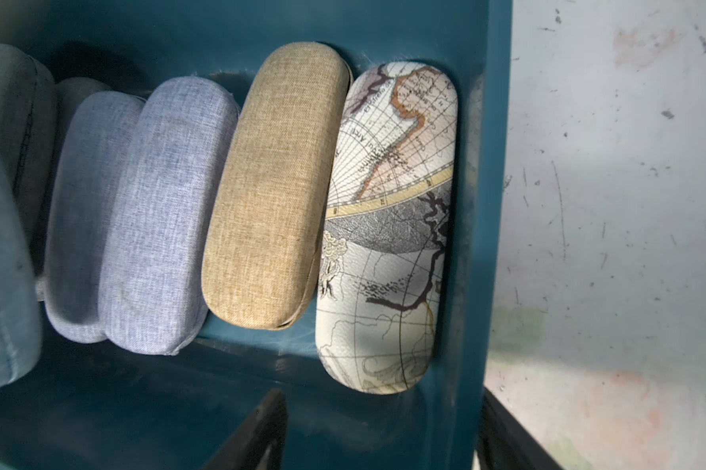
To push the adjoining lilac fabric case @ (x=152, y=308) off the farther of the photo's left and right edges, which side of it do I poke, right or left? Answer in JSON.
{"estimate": "left"}

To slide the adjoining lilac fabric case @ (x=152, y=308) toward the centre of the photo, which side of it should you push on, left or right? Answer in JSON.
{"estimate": "left"}

